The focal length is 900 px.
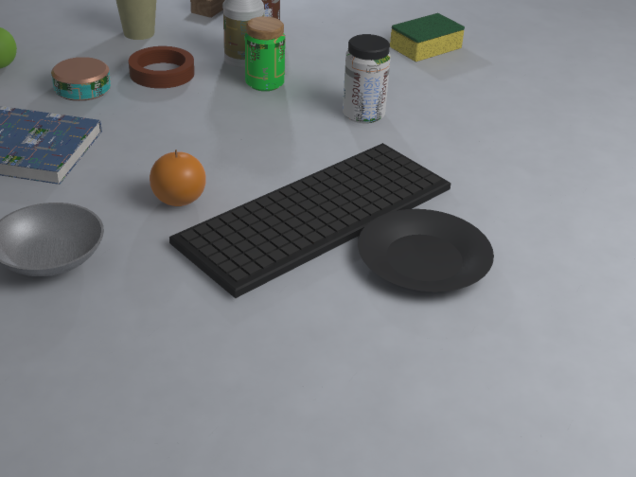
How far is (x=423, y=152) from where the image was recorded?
1280 millimetres

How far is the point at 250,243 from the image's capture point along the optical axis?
1.07 meters

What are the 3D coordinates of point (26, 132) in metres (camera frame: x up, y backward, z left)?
(0.146, -1.244, 0.399)

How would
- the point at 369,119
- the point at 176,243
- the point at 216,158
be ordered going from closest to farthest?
the point at 176,243 < the point at 216,158 < the point at 369,119

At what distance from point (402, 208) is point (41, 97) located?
59.4 cm

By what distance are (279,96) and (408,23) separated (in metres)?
0.30

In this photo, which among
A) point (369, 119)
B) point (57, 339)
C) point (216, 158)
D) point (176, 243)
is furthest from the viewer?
point (369, 119)

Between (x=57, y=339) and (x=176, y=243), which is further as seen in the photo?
(x=176, y=243)

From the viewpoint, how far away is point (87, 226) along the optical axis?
1077 mm

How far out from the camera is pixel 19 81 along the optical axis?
1.40 m

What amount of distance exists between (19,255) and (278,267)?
30.2 centimetres

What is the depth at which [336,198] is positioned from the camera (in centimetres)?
114.9

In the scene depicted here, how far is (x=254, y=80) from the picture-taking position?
4.584ft

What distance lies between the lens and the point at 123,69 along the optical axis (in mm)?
1450

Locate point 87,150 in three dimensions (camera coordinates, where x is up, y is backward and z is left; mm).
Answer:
(122, -1250, 318)

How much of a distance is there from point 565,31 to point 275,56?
59.4 centimetres

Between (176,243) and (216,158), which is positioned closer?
(176,243)

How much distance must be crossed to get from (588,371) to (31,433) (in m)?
0.56

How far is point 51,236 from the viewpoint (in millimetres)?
1083

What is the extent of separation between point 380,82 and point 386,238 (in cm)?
30.2

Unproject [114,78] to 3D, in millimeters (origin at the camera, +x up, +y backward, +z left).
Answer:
(252, -1425, 319)

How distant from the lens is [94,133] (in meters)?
1.27
